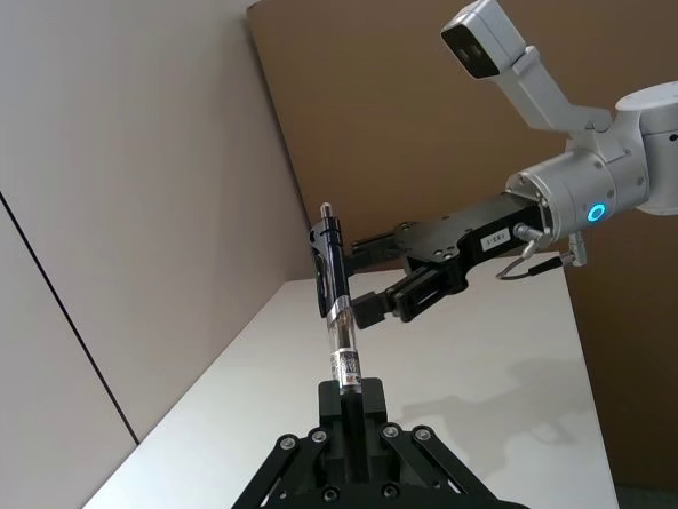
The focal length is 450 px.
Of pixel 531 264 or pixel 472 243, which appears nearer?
pixel 472 243

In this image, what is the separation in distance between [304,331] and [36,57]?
0.506 meters

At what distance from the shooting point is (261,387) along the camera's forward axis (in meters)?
0.611

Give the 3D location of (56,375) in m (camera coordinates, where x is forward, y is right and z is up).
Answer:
(0.475, -0.301, -0.129)

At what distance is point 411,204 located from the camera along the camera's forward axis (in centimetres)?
88.6

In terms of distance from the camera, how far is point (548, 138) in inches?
29.71

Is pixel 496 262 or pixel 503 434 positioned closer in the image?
pixel 503 434

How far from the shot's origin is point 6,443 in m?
0.424

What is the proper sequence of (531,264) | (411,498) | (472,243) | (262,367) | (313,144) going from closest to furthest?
(411,498) < (472,243) < (262,367) < (531,264) < (313,144)

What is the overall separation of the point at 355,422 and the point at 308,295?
705 millimetres

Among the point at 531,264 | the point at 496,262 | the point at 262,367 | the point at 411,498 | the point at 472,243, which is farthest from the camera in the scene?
the point at 496,262

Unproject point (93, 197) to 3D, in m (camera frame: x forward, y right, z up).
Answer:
(0.536, -0.298, 0.069)

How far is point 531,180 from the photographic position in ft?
1.060

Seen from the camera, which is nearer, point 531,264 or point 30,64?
point 30,64

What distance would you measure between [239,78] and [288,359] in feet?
1.711

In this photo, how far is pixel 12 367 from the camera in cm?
43.5

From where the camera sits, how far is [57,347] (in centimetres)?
48.0

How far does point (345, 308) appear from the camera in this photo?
181mm

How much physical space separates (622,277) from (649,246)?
0.232 feet

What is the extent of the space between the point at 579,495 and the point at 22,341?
0.525 metres

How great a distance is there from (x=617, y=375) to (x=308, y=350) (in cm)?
64.6

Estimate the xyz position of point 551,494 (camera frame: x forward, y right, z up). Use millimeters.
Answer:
(366, 171, -193)

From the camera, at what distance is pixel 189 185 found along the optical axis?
68.8 centimetres
